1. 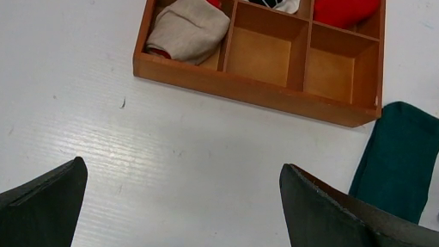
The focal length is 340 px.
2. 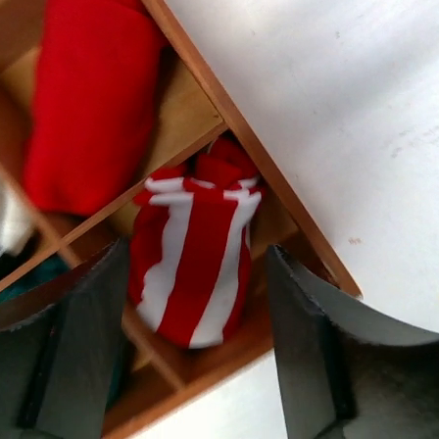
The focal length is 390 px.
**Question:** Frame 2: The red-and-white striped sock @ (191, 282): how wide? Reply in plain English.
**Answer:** The span of the red-and-white striped sock @ (191, 282) from edge to edge is 5.0 cm.

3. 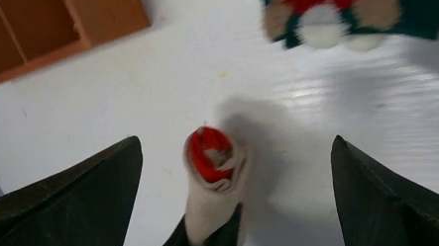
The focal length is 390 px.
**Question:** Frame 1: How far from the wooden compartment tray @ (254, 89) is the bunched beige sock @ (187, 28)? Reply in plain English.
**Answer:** The estimated distance from the wooden compartment tray @ (254, 89) to the bunched beige sock @ (187, 28) is 8.9 cm.

